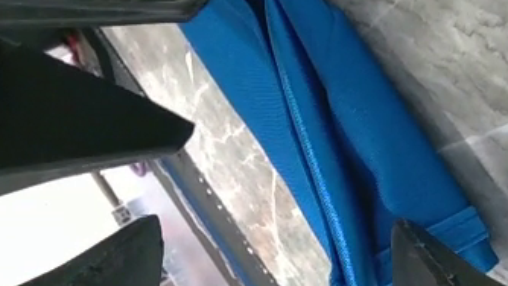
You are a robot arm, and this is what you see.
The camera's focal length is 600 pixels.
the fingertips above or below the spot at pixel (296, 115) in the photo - below
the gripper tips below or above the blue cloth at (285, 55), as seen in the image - below
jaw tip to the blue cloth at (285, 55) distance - 5.5 cm
